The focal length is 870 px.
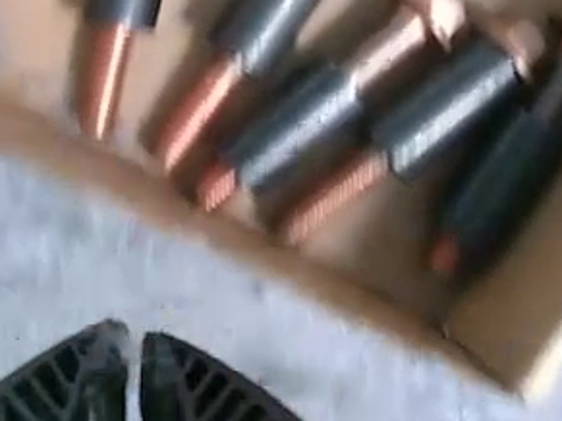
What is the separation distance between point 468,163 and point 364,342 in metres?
0.053

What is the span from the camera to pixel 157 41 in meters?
0.209

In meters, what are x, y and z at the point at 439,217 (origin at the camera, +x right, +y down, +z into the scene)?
(0.038, 0.002, 0.216)

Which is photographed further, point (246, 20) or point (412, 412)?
point (412, 412)

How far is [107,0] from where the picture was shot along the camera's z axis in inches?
7.65

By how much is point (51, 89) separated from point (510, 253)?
4.61 inches

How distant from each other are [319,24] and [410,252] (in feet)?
0.199

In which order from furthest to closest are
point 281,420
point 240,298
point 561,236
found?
point 240,298 → point 561,236 → point 281,420

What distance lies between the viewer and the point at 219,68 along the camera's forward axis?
20.6cm

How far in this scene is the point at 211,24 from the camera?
210 mm

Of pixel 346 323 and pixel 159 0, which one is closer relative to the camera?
pixel 159 0

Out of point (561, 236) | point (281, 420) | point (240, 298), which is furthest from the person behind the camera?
point (240, 298)

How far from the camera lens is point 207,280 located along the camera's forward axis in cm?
22.0

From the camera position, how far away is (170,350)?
0.121 metres

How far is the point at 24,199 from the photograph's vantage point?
21.3 centimetres

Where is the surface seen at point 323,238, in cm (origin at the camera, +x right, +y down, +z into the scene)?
(1.1, 0.7, 22.0)

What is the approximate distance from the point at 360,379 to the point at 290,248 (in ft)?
0.129

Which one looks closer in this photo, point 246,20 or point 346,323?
point 246,20

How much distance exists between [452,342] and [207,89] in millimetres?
83

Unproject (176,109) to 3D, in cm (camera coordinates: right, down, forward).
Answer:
(-2.5, -2.5, 20.9)

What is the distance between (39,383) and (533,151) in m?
0.135

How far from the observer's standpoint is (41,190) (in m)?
0.213

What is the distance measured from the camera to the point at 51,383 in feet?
0.372
